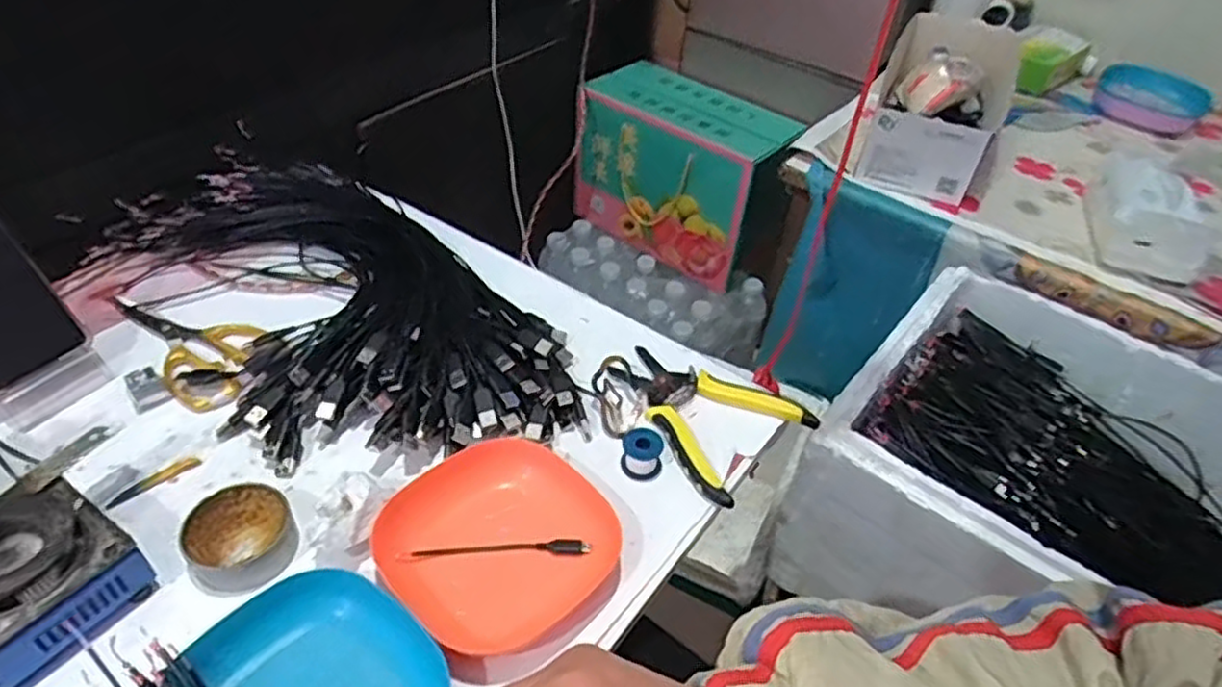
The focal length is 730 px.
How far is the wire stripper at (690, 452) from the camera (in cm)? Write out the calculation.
Endpoints: (603, 362), (734, 504)
Actual size ≈ 15.4 cm
Apparent size = √((734 - 603)² + (504 - 362)²) = 193 px
Distance from the camera = focal length × actual size / apparent size = 730 × 15.4 / 193 = 58.2 cm
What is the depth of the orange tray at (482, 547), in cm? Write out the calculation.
Endpoints: (416, 617), (576, 469)
Actual size ≈ 14.3 cm
Apparent size = √((576 - 416)² + (617 - 469)²) = 218 px
Distance from the camera = focal length × actual size / apparent size = 730 × 14.3 / 218 = 47.9 cm
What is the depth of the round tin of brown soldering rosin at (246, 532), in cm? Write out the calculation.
Endpoints: (178, 539), (299, 539)
Actual size ≈ 7.9 cm
Apparent size = 299 - 178 = 121 px
Distance from the camera = focal length × actual size / apparent size = 730 × 7.9 / 121 = 47.7 cm
